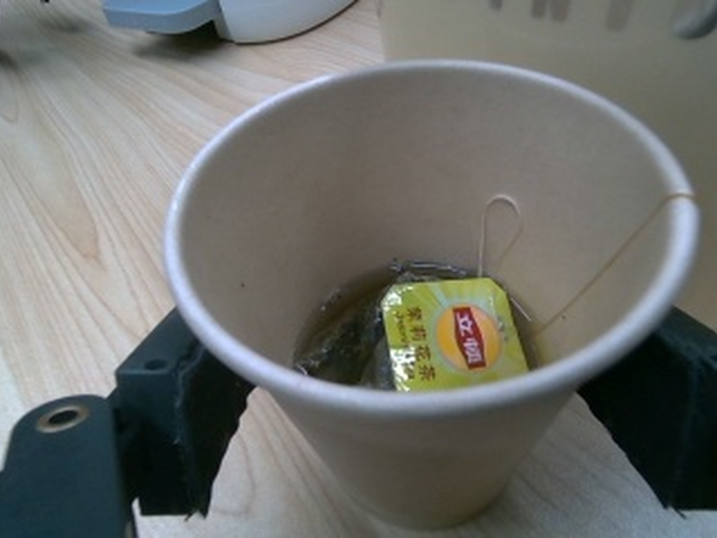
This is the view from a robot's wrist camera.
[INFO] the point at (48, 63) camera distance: 32.3 centimetres
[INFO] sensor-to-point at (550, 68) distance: 9.3 centimetres
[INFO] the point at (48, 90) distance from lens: 29.6 centimetres
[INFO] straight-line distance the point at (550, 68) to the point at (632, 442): 6.9 centimetres
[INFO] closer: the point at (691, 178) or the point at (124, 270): the point at (691, 178)
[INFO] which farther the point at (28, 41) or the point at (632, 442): the point at (28, 41)
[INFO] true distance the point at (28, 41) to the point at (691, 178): 42.5 centimetres
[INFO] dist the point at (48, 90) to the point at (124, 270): 18.4 centimetres
